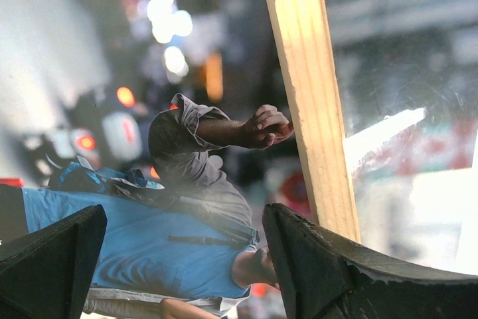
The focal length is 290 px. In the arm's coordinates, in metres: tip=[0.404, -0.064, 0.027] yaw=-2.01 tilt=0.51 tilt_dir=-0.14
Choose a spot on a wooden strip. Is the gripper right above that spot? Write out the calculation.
Wooden strip: pixel (299, 18)
Spot straight below the gripper: (189, 201)
Gap right in the image ≈ 0.047 m
Gap up in the image ≈ 0.090 m
Image right, in the arm's axes = (cos(yaw), sin(yaw)) = (cos(-2.01), sin(-2.01)) = (-0.425, -0.905)
Image up, in the arm's axes = (-sin(yaw), cos(yaw)) = (0.905, -0.425)
Move = gap right × image right + gap up × image up = 0.047 × (-0.425, -0.905) + 0.090 × (0.905, -0.425) = (0.061, -0.081) m
Goal = tip + move = (0.404, -0.064) + (0.061, -0.081) = (0.465, -0.145) m
Length of the move = √(0.061² + (-0.081)²) = 0.101 m
Lined up (within 0.02 m)? 0.101 ≥ 0.02, so no
